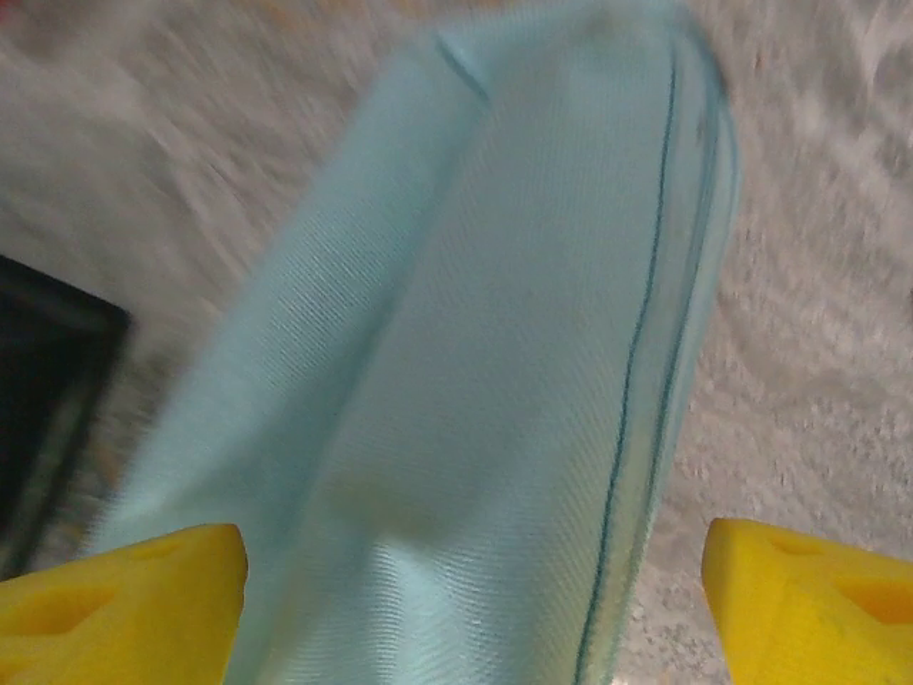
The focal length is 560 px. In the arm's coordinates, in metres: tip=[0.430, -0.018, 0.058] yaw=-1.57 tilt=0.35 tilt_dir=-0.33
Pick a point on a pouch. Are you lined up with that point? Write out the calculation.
Pouch: pixel (485, 357)
Where the gripper would land: (452, 475)
Error right in the picture ≈ 0.006 m
Error up in the picture ≈ 0.029 m
Picture right, in the arm's axes = (cos(yaw), sin(yaw)) = (cos(-1.57), sin(-1.57)) = (0.001, -1.000)
Picture up, in the arm's axes = (-sin(yaw), cos(yaw)) = (1.000, 0.001)
Move = error right · picture right + error up · picture up = 0.006 · (0.001, -1.000) + 0.029 · (1.000, 0.001) = (0.029, -0.006) m
Target = tip + move = (0.430, -0.018) + (0.029, -0.006) = (0.459, -0.024) m
Length of the move = √(0.029² + (-0.006)²) = 0.030 m
Lined up (within 0.02 m)? 0.030 ≥ 0.02, so no
